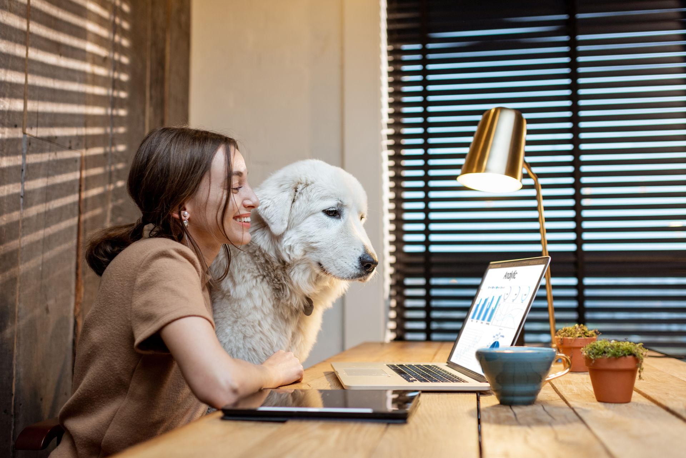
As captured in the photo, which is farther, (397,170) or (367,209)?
(397,170)

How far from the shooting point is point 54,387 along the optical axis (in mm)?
1912

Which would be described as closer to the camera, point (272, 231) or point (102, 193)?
point (272, 231)

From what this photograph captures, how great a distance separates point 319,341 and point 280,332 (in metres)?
1.23

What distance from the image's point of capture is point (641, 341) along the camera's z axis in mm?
2604

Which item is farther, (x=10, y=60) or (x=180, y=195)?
(x=10, y=60)

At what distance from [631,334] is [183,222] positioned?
2.38 metres

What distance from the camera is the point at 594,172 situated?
8.93 ft

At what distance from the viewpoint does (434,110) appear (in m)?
2.88

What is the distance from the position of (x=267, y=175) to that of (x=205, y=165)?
5.09 ft

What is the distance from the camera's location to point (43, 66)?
181 centimetres

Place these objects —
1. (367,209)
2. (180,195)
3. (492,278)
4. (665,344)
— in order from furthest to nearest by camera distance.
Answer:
(665,344) > (367,209) > (492,278) > (180,195)

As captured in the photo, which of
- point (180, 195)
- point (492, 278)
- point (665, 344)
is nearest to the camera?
point (180, 195)

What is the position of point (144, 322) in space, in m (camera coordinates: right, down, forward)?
(-0.36, 0.17, 0.93)

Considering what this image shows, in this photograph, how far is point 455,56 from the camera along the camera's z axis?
289 centimetres

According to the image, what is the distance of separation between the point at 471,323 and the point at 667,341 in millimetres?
1724

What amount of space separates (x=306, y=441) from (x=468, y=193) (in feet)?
7.62

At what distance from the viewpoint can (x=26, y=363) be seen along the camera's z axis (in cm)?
174

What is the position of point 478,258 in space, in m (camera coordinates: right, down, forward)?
(0.73, 0.16, 2.78)

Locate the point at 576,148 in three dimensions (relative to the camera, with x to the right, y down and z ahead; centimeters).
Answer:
(125, -43, 275)

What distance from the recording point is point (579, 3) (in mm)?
2779

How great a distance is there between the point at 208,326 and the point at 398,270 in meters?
1.98

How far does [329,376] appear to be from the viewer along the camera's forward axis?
1.32 m
